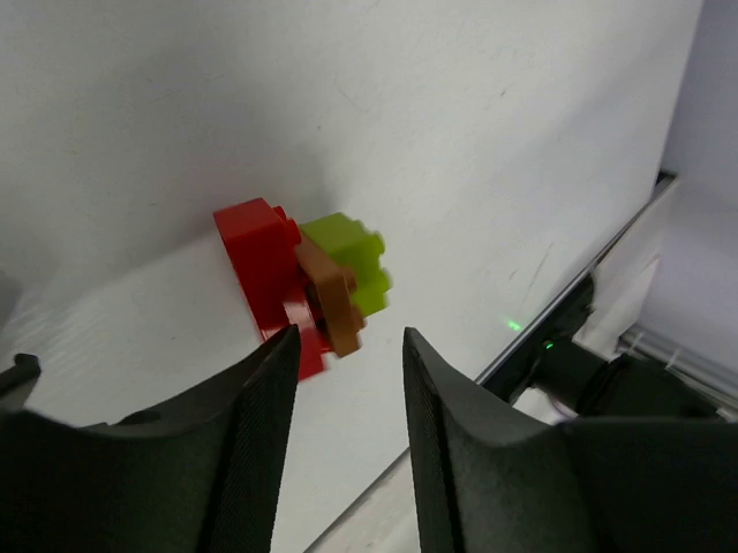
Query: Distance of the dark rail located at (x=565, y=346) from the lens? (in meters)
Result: about 0.443 m
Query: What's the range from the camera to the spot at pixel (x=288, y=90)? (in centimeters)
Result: about 16.7 cm
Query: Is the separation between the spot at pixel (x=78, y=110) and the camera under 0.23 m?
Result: yep
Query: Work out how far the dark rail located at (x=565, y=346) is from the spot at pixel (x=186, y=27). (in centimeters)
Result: about 42.1 cm
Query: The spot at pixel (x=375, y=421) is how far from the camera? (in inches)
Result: about 12.5 in
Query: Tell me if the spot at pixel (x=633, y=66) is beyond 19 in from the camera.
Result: nope
